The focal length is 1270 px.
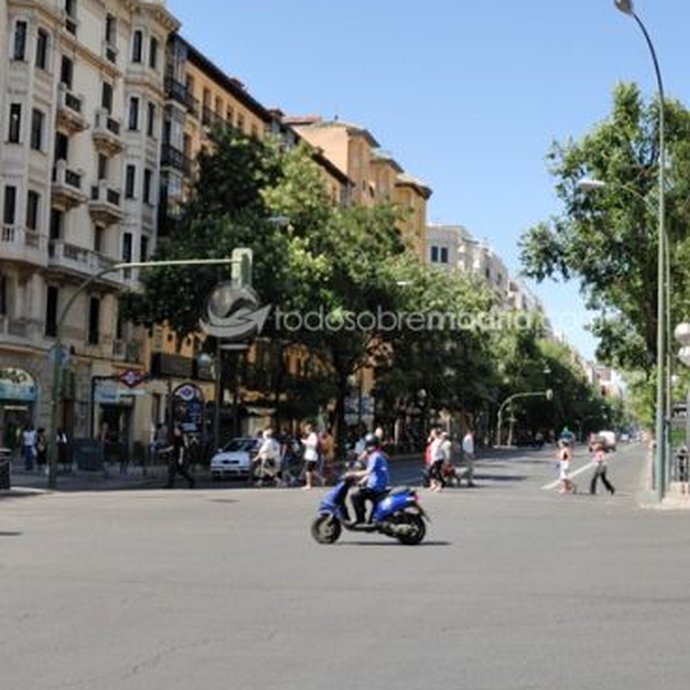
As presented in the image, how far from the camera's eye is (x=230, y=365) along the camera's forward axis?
5719 cm

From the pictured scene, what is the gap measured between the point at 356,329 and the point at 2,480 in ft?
78.2

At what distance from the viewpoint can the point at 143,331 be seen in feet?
194

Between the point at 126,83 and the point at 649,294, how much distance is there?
24.8 m

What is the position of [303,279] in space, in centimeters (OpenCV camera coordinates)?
(-145, -231, 4474)

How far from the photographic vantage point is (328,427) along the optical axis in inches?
2796

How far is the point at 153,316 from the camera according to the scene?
157 ft

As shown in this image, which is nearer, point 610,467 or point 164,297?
point 164,297

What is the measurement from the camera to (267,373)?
2166 inches

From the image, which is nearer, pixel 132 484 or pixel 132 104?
pixel 132 484

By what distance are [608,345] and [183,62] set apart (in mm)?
25600

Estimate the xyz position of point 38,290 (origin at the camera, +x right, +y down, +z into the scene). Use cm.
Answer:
(-1148, -207, 4840)

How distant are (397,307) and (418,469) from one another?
7.76 m

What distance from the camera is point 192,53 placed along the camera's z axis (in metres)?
62.7

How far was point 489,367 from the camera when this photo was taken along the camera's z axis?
69.5m

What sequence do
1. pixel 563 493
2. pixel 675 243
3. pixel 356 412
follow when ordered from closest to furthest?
1. pixel 563 493
2. pixel 675 243
3. pixel 356 412

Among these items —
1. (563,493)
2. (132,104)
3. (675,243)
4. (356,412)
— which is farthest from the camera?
(356,412)

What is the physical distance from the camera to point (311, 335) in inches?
1956

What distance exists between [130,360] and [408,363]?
12628mm

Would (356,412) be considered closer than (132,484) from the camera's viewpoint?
No

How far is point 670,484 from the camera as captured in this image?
3176 centimetres

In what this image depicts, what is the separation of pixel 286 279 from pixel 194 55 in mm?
23039

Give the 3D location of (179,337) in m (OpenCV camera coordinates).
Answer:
(-6.24, -0.30, 48.56)
